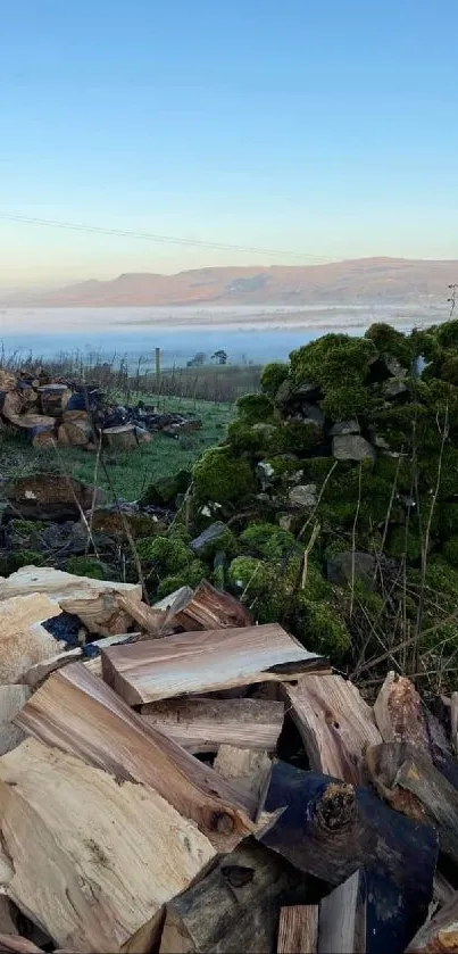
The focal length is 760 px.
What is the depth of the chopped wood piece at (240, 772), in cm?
251.6
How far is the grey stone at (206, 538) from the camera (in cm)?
467.2
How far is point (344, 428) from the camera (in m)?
5.588
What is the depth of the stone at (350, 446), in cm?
550.4
